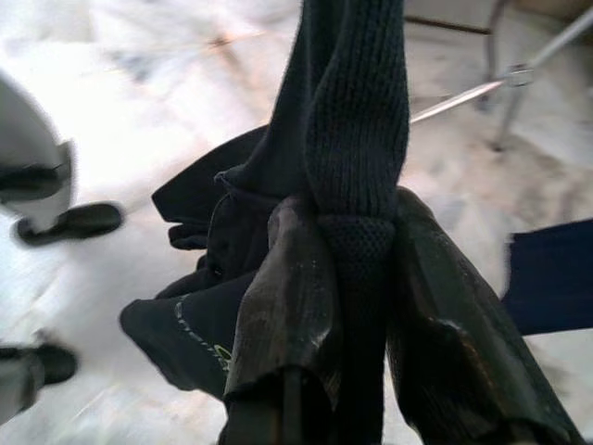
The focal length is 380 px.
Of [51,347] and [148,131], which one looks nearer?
[51,347]

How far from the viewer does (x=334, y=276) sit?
0.06 m

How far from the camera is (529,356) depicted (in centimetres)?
6.0

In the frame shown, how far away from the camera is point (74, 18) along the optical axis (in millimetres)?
911

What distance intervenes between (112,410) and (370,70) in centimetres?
81.4

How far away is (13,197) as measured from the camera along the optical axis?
1.342 ft

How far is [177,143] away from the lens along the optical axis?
2.913 feet

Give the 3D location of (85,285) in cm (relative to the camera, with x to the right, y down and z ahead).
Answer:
(-41.5, 13.1, 73.4)

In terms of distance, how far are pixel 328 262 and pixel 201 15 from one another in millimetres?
1127

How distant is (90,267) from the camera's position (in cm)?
74.4

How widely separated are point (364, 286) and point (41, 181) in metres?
0.46

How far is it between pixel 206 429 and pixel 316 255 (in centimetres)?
79.8

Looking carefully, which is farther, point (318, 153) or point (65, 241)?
point (65, 241)

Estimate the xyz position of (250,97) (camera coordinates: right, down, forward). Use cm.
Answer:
(-12.1, -31.2, 97.6)

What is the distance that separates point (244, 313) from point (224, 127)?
0.92 metres

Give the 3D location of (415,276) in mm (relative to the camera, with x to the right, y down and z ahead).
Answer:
(19, 9, 61)

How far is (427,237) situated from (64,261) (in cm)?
82.6

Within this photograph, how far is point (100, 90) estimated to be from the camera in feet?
2.87

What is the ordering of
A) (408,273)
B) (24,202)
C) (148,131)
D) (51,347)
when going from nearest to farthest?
(408,273) < (24,202) < (51,347) < (148,131)

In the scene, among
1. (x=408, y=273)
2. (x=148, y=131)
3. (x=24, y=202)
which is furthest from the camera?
(x=148, y=131)

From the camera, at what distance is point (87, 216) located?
0.72 m

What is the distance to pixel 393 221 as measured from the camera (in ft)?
0.24

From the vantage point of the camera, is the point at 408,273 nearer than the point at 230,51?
Yes
